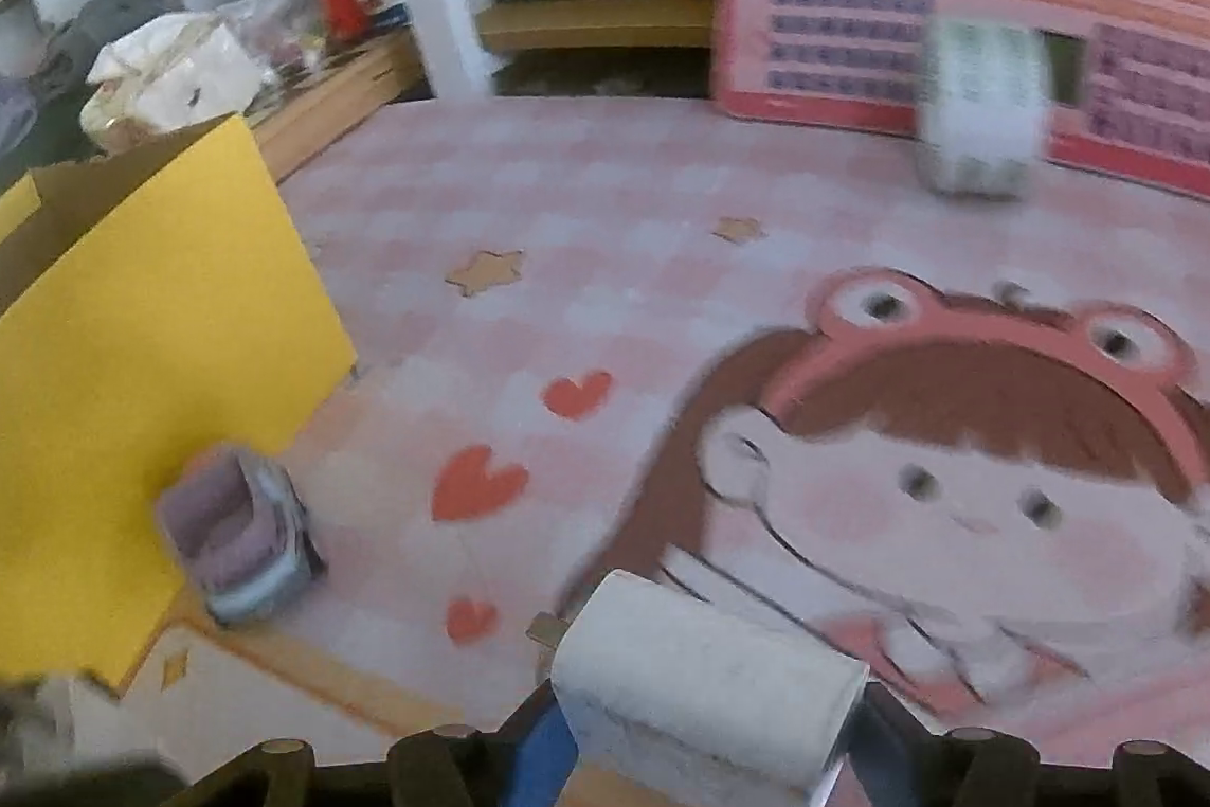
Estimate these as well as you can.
Query: If the tape roll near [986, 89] were put where the larger white charger block near [726, 715] is and the larger white charger block near [726, 715] where the tape roll is, would the larger white charger block near [726, 715] be moving away from the camera?
Result: yes
Query: From the camera's view, to catch the larger white charger block near [726, 715] before it topples sideways into the tape roll, put the support on its left or right side?
Result: right
Query: If a text caption were centered exactly between the larger white charger block near [726, 715] and the tape roll, on which side of the caption would the tape roll be: left or right?
Result: right
Query: If the larger white charger block near [726, 715] were picked up and set down right beside the tape roll, would it have moved mostly away from the camera or toward the camera?
Result: away from the camera
